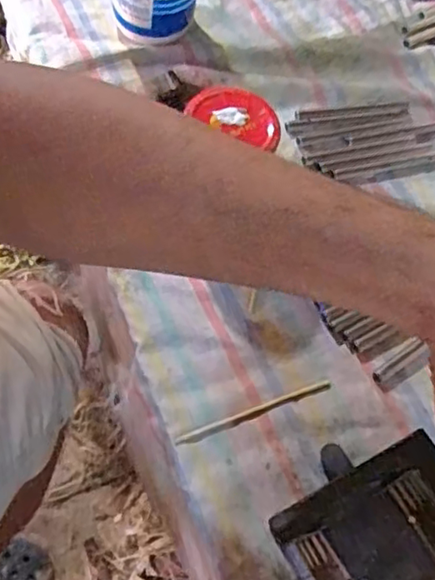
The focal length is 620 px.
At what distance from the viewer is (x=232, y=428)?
41.9 cm

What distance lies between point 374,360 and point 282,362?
0.066m

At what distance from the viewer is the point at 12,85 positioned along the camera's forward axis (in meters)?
0.246

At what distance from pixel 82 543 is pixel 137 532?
3.33 inches

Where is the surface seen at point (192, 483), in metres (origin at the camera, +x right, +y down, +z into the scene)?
(-0.017, 0.122, 0.400)

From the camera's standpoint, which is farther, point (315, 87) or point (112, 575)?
point (112, 575)

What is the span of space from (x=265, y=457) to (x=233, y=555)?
0.061 meters

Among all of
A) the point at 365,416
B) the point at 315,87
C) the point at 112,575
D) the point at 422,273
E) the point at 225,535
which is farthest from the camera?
the point at 112,575

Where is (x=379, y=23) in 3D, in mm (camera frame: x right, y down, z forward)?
(151, -252, 590)

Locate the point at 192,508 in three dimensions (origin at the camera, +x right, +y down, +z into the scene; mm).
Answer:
(-17, 136, 396)

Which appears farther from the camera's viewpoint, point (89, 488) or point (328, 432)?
point (89, 488)

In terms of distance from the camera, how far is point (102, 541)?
0.852 metres

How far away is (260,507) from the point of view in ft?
1.308

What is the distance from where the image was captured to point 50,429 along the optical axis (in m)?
0.510

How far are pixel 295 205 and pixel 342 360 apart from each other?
0.754 feet

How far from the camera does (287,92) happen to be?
53.4 centimetres

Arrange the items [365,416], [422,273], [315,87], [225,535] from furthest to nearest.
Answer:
1. [315,87]
2. [365,416]
3. [225,535]
4. [422,273]

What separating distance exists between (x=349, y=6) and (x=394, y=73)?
0.303 ft

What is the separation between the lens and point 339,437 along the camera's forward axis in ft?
1.408

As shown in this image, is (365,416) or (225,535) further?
(365,416)

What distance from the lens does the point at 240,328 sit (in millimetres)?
445

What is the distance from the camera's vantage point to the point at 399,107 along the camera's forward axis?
1.776ft

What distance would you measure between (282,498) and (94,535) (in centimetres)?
53.9
